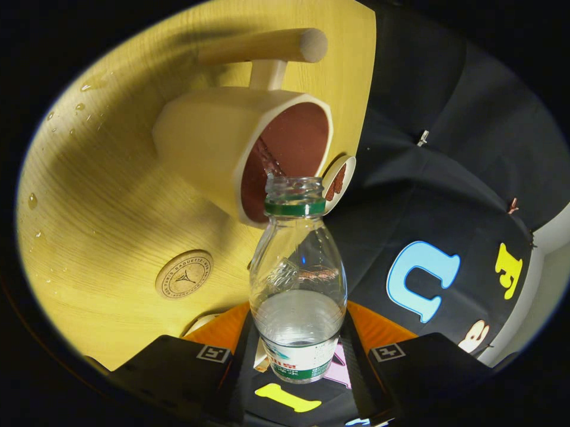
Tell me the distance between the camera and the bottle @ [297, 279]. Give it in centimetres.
8.9

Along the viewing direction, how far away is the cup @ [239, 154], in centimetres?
6.1

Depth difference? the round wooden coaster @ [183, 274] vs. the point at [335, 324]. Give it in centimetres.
11.8

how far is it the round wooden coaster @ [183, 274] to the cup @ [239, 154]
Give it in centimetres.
21.6

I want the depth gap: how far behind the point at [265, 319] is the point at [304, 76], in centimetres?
10.5

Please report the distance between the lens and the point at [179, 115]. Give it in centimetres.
7.9

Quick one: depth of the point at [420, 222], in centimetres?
65.9

